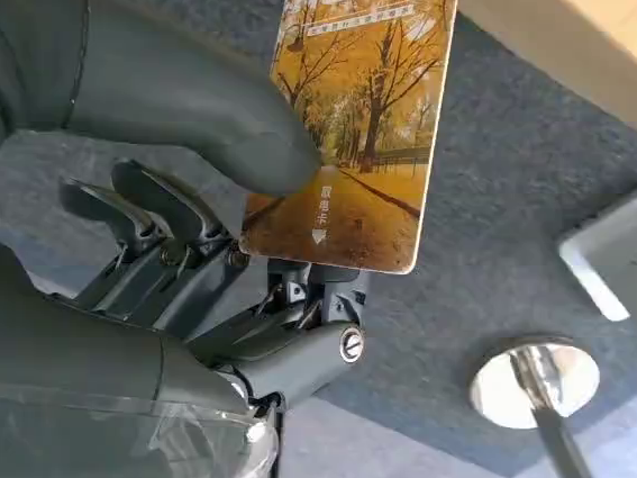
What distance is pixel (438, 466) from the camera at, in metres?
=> Around 1.641 metres.
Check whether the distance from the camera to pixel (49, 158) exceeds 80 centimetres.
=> Yes
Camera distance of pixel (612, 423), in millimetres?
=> About 1537 millimetres.
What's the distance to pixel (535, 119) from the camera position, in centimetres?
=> About 103.7 centimetres from the camera.
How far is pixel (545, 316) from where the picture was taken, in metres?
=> Roughly 1.343 metres.
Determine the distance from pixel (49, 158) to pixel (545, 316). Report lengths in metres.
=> It's about 1.310 metres.
